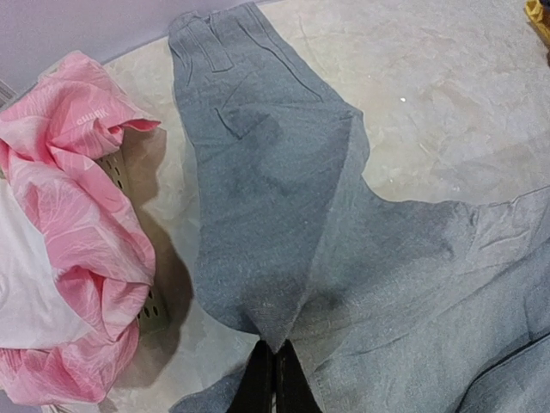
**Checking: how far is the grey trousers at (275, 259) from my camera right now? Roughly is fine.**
~21cm

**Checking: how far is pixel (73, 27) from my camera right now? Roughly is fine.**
~28cm

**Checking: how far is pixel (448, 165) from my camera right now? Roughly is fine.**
~24cm

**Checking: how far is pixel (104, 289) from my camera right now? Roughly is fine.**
~14cm

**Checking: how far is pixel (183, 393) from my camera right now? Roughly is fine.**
~21cm

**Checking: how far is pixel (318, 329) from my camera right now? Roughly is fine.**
~19cm

